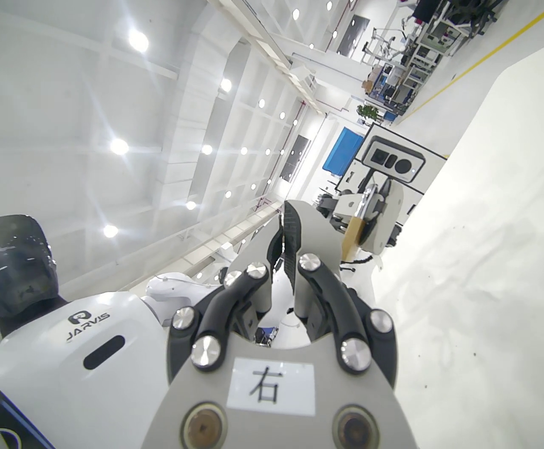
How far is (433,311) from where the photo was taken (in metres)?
0.288

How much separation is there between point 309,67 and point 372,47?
7.070 ft

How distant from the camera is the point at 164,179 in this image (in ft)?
11.809

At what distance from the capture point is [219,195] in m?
5.315

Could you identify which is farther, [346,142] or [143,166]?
[143,166]

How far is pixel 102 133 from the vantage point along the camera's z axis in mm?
2576

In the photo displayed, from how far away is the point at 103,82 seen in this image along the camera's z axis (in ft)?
7.604

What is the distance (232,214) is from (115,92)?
163.21 inches

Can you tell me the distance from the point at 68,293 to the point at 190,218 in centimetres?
255.3

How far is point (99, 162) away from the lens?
2719 mm

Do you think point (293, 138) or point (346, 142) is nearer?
point (346, 142)

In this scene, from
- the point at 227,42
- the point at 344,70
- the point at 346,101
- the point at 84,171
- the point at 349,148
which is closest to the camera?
the point at 349,148

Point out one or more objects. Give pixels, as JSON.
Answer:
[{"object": "padlock", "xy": [352, 236]}]

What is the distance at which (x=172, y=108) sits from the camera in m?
3.208

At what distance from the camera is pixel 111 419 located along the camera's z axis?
0.272 meters

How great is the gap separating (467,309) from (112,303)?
60.8 centimetres

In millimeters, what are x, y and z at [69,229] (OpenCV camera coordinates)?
(-2963, 231, 2751)

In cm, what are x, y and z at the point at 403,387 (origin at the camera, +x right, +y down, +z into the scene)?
(18.1, 24.1, 26.3)
